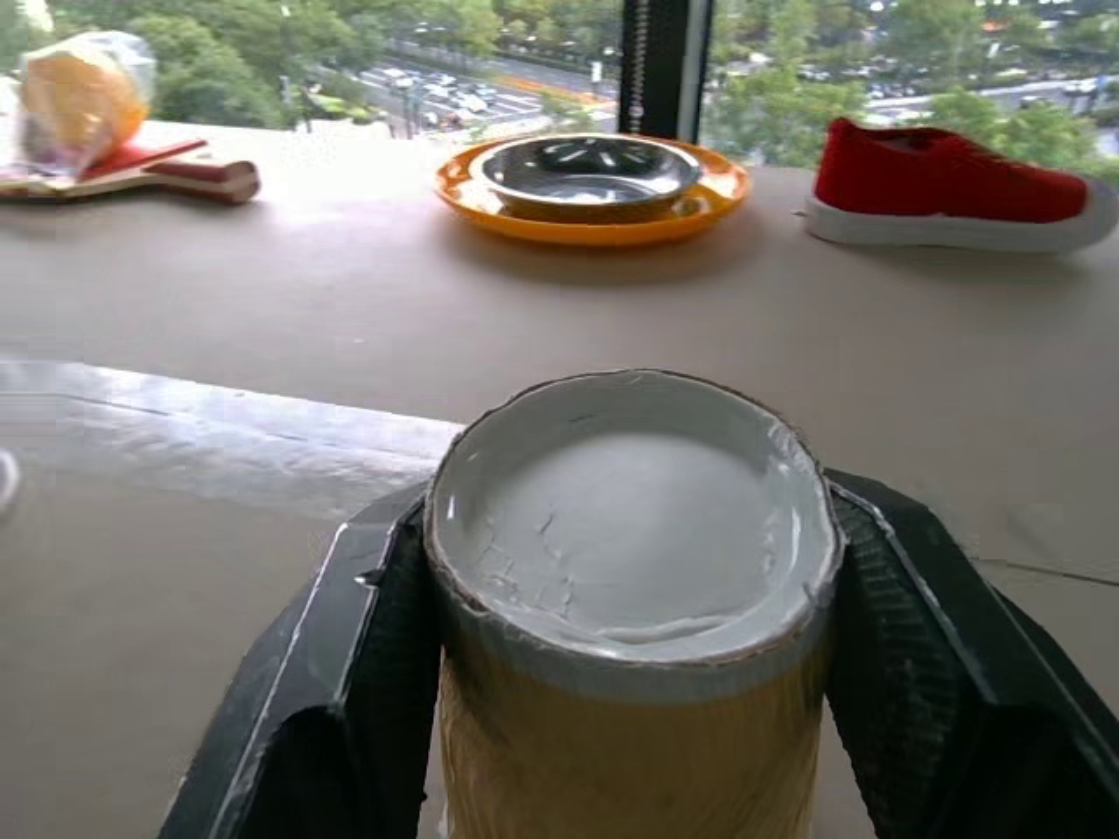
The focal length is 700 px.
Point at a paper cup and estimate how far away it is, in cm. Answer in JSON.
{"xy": [635, 542], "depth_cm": 8.2}
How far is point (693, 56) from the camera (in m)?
0.669
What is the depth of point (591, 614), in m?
0.073
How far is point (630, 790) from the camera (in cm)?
7.3
